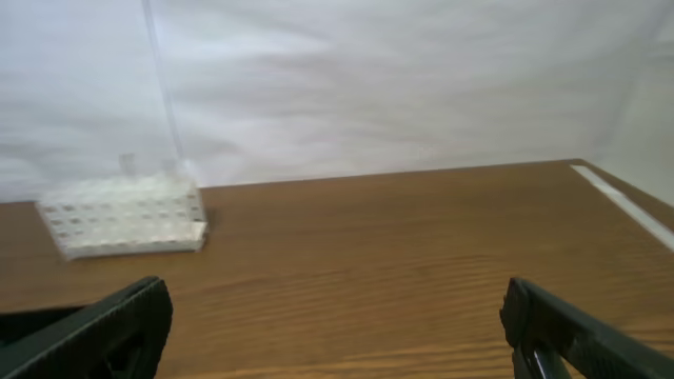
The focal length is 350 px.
[INFO] the white perforated plastic rack width across: 3.9 inches.
[INFO] the white perforated plastic rack camera range: 17.0 inches.
